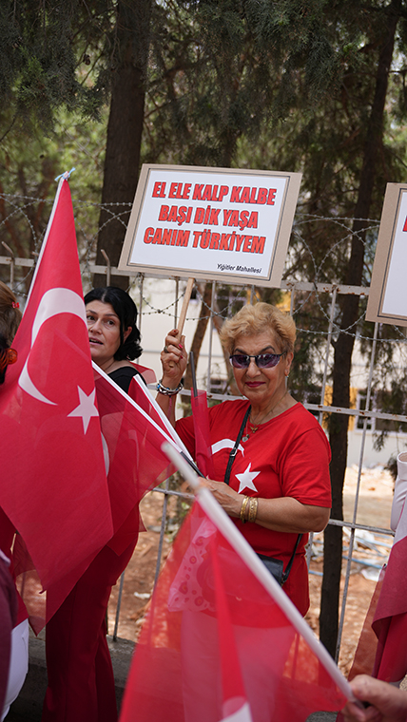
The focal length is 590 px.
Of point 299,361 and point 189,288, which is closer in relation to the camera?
point 189,288

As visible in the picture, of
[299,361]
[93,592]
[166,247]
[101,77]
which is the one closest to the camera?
[93,592]

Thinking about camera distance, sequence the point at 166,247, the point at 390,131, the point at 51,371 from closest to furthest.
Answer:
the point at 51,371, the point at 166,247, the point at 390,131

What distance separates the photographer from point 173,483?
7547 mm

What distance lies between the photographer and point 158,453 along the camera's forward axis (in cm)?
229

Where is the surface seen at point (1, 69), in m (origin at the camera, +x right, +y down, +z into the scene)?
(-1.27, -1.83, 3.72)

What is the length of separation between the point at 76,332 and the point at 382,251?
1486mm

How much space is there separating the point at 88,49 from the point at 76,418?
4495mm

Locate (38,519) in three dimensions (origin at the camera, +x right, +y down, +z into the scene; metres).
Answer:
(-0.56, 0.53, 1.99)

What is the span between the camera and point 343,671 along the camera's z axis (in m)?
6.27

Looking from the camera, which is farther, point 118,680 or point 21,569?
point 118,680

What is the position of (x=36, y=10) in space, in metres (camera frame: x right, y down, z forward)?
(-1.10, -2.31, 3.90)

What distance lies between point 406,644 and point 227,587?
2.52ft

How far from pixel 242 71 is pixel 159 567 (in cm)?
425

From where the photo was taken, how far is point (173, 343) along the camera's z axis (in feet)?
8.81

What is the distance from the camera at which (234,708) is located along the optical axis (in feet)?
3.84

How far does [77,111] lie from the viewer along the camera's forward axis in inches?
171

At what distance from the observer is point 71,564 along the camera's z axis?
6.91 feet

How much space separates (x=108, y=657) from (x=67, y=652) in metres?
0.28

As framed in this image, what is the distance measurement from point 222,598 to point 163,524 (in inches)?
83.5

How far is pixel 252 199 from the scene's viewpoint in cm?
289

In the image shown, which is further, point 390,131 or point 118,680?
point 390,131

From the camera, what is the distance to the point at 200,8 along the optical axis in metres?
3.69
